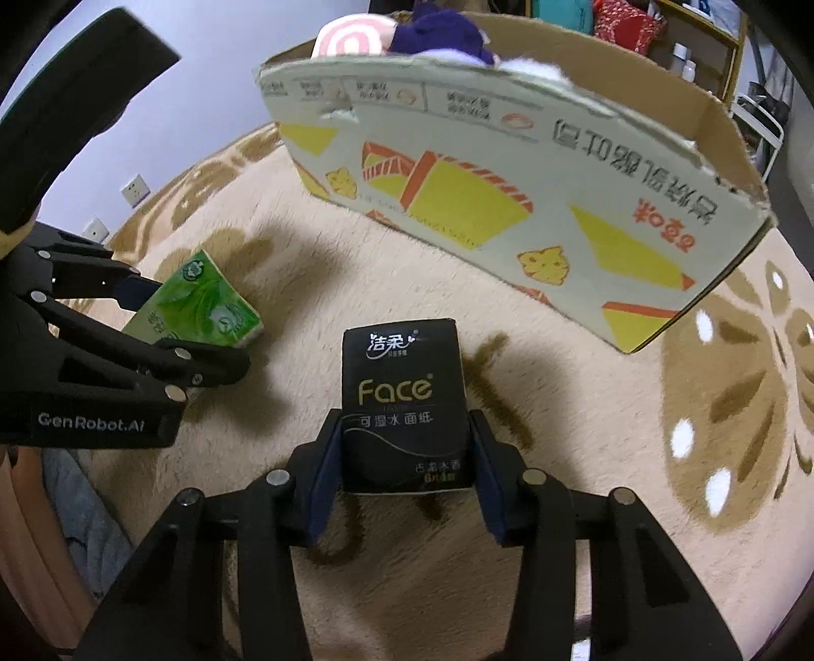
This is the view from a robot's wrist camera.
> In the camera's frame, what displacement brings the green tissue pack seen at [196, 306] to where the cardboard box seen at [611, 193] is? Give left/right, up/down and forward/back. Give it in cm. Use signs: + is right and up and forward.
[16.6, 3.1, -4.9]
> Moving the cardboard box seen at [611, 193] toward the black tissue pack seen at [405, 418]: up or down, as seen in the picture?
down
> The black tissue pack seen at [405, 418]: which way does the cardboard box seen at [611, 193] have to move to get there, right or left?
left
> From this view, does the black tissue pack seen at [405, 418] appear wider than 3.3 cm? Write 1 for yes and 0 for no.
1
